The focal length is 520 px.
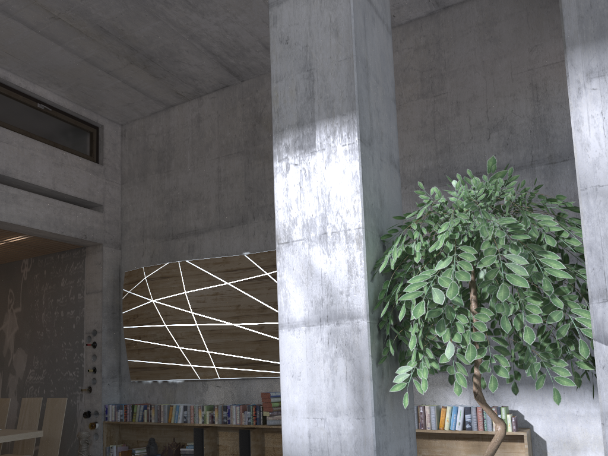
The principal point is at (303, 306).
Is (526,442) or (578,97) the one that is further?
(526,442)

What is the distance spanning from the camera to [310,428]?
2.06 m

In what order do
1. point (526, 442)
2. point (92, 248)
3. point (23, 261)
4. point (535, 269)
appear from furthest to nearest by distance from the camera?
1. point (23, 261)
2. point (92, 248)
3. point (526, 442)
4. point (535, 269)

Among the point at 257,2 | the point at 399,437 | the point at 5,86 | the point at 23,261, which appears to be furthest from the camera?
the point at 23,261

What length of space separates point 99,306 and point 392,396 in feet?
19.8

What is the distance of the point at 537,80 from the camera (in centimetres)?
498

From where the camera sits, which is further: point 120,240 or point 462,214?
point 120,240

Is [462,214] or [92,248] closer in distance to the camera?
[462,214]

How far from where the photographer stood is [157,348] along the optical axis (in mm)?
6817

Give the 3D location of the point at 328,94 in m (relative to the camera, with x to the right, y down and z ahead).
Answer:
(0.10, -0.87, 2.15)

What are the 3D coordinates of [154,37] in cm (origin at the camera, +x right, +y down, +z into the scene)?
(-166, -299, 577)

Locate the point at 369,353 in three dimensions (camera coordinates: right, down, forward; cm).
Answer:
(25, 18, 197)

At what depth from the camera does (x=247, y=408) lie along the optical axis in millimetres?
5946

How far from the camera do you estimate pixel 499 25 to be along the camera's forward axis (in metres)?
5.20

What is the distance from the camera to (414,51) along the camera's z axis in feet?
18.4

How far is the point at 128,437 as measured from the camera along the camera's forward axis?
7200mm

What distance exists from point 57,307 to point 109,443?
7.16 feet

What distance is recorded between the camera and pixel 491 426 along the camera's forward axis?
467cm

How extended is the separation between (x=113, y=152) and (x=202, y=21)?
9.21ft

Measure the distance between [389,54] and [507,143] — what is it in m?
3.04

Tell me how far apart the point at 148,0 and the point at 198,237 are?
2.73 meters

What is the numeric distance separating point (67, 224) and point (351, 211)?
5.86 metres

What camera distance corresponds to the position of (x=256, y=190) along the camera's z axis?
6.50 m
